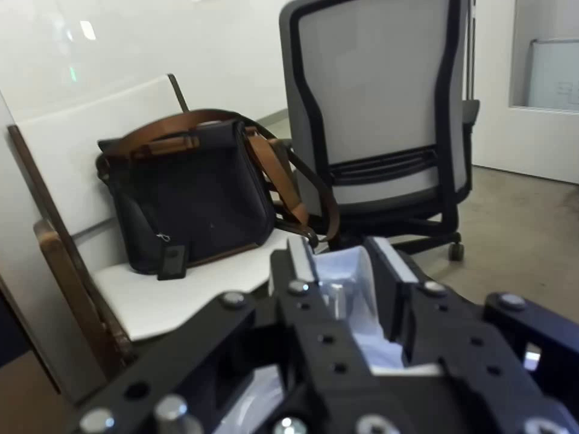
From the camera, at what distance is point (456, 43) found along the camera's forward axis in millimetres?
1106

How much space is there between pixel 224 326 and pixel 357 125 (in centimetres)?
113.4

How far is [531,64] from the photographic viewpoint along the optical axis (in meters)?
2.294

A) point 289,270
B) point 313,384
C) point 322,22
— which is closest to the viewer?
point 313,384

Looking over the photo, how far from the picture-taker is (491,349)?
0.099 metres

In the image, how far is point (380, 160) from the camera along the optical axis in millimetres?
1245

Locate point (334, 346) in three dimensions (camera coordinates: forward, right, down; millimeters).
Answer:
(97, 10, 28)

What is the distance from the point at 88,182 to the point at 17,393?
482mm

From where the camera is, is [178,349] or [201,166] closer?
[178,349]

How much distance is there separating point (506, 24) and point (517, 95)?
1.207 feet

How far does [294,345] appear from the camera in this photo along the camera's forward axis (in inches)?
4.06

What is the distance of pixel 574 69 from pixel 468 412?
2522mm

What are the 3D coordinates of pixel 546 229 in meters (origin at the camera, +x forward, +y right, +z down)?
(1.928, 1.059, 0.051)

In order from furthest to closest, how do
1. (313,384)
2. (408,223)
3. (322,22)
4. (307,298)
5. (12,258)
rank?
(408,223) > (322,22) > (12,258) > (307,298) > (313,384)

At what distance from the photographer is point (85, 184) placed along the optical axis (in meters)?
1.011

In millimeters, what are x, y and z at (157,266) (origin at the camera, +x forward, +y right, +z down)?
(1027, -312, 117)

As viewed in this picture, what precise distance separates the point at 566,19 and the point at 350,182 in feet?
5.151

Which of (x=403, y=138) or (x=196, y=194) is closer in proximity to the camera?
(x=196, y=194)

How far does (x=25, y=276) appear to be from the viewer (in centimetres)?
90.5

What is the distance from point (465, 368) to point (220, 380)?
0.195 ft

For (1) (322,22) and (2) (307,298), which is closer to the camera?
(2) (307,298)

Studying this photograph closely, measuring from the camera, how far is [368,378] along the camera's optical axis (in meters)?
0.088

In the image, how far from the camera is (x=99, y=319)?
892mm
